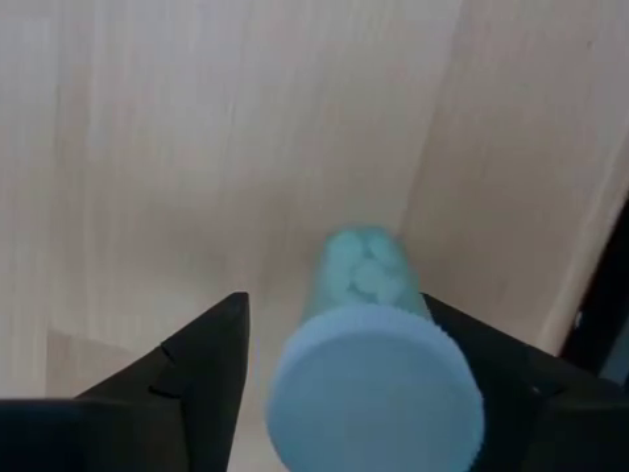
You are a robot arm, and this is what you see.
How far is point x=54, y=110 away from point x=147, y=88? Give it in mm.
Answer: 27 millimetres.
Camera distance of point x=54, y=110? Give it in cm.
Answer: 11.0 centimetres.
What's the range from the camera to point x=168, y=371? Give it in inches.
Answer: 2.5 inches.
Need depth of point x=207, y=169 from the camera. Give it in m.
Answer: 0.111 metres.
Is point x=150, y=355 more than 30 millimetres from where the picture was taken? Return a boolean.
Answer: True
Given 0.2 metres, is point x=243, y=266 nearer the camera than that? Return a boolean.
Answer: True
